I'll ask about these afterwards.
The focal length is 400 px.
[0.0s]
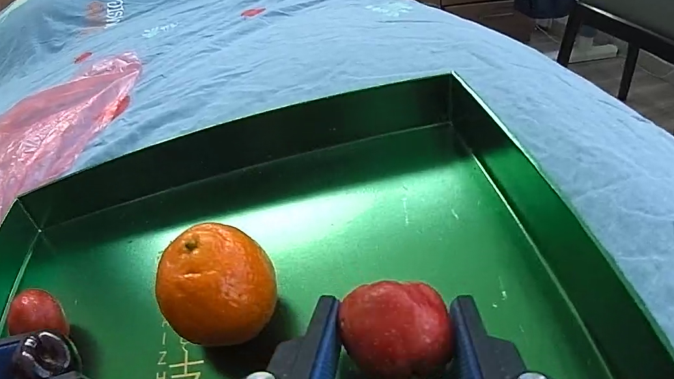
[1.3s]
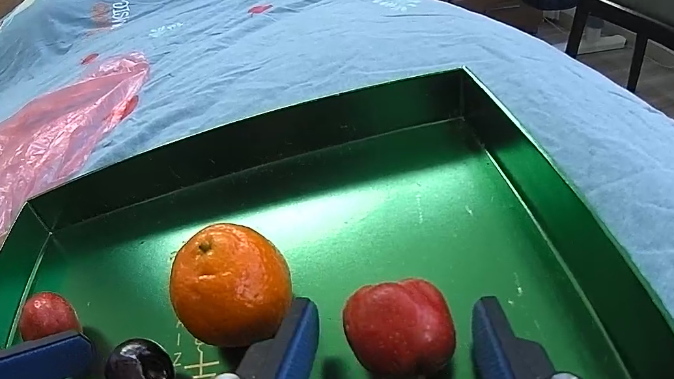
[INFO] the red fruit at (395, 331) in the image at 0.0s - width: 1.3 inches
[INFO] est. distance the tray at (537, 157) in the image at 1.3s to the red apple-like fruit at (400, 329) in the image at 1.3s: 3.5 inches
